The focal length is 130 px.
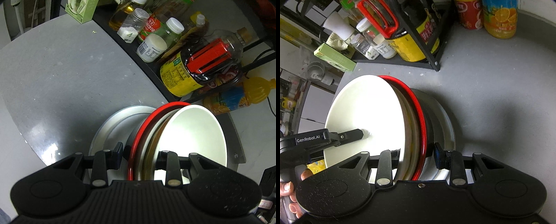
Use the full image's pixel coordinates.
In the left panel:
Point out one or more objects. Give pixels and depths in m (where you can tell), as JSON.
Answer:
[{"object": "grey plate", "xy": [112, 124], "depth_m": 0.194}, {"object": "grey tabletop", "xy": [57, 72], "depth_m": 0.200}, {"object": "red-rimmed bowl", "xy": [147, 121]}, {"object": "white bowl", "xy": [195, 134], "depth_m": 0.197}]

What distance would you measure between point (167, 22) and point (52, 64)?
0.243m

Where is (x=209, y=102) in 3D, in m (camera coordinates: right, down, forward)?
(0.241, -0.034, 0.375)

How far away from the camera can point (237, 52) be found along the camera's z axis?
163mm

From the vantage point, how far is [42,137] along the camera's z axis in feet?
0.540

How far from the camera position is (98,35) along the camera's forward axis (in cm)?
26.5

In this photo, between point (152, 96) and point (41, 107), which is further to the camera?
point (152, 96)

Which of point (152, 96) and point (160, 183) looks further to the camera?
point (152, 96)

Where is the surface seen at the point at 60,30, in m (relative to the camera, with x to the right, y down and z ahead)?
(-0.183, -0.196, 0.216)

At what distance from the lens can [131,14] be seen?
0.715 ft

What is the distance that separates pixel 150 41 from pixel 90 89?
166 millimetres

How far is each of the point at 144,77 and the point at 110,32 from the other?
0.485ft

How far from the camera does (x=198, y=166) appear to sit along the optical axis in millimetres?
73

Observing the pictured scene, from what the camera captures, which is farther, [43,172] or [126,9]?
[126,9]

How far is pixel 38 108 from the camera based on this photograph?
0.560ft

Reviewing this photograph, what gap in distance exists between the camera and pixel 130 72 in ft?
0.929

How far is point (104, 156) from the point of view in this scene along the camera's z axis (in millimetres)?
90

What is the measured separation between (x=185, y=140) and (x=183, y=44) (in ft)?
0.681
